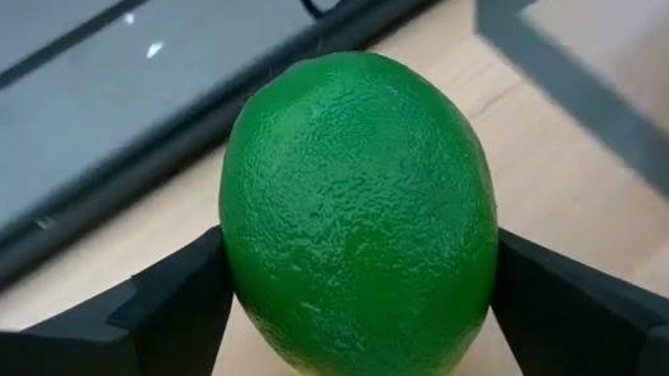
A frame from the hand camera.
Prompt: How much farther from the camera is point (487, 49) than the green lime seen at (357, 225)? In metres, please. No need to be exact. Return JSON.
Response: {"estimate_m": 0.13}

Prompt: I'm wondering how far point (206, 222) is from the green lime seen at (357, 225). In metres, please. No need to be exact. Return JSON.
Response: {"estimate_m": 0.13}

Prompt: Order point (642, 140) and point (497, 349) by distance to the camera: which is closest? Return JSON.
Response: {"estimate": "point (497, 349)"}

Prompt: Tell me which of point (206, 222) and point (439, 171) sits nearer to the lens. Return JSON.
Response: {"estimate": "point (439, 171)"}

